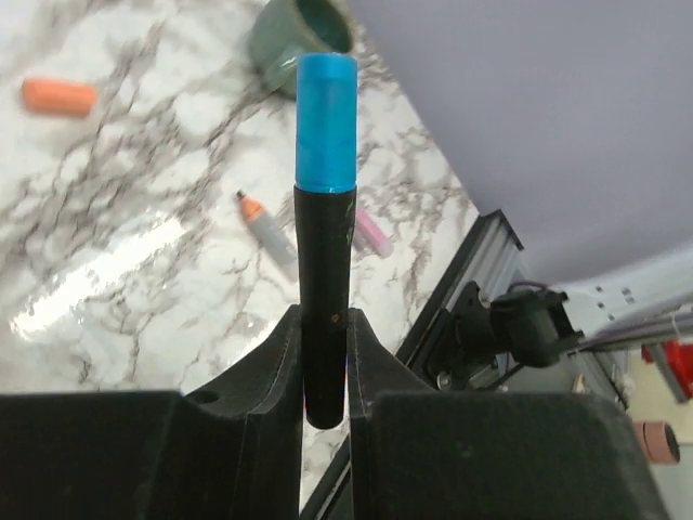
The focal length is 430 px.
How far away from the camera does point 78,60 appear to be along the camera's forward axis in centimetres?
34.6

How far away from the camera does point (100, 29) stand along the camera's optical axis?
14.45 inches

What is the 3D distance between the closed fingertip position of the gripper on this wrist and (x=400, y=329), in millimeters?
376

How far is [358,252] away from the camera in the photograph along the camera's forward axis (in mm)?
506

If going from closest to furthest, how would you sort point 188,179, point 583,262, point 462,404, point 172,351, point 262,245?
point 462,404 → point 172,351 → point 188,179 → point 262,245 → point 583,262

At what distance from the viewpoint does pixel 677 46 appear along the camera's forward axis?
555 millimetres

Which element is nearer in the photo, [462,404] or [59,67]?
[462,404]

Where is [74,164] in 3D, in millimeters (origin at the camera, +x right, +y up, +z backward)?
(-209, 77, -319)

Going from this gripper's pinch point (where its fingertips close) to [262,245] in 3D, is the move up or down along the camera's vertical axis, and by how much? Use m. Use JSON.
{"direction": "up", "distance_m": 0.038}

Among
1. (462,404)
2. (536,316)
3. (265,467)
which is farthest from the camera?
(536,316)

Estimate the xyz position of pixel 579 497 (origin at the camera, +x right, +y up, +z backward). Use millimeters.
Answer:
(16, -16, -30)

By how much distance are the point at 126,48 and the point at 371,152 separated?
0.32 meters

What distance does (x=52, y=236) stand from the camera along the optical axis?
294 millimetres

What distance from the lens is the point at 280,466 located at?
8.4 centimetres

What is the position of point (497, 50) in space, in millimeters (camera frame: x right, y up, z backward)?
(231, 334, -655)

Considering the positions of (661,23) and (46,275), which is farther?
(661,23)

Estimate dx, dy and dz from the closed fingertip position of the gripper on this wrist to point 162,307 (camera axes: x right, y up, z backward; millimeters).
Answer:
(-140, -14, -183)

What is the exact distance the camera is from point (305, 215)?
114mm

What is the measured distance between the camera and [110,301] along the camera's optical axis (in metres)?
0.31

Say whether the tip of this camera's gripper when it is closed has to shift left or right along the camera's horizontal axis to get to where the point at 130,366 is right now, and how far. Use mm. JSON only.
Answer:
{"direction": "left", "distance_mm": 151}

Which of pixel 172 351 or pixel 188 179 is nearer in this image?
pixel 172 351

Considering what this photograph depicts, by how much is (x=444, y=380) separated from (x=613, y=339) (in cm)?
43.9

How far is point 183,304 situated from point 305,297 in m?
0.25

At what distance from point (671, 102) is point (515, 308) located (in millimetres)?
388

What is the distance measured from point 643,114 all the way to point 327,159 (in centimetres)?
68.9

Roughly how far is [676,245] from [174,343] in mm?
753

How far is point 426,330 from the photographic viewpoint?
1.796ft
